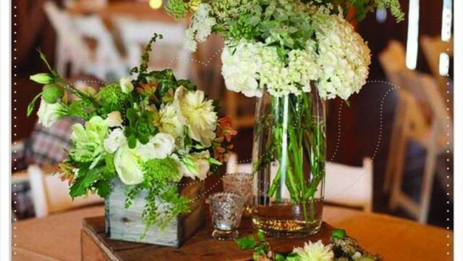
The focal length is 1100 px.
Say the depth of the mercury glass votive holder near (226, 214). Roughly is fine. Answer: Around 170 centimetres.
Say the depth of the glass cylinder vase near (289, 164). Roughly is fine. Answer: Around 170 centimetres.
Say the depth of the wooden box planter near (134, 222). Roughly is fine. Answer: Around 166 centimetres.
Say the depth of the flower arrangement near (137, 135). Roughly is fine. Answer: Around 156 centimetres.
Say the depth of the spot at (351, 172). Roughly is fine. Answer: Around 236 centimetres.
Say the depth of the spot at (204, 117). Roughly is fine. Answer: Around 164 centimetres.
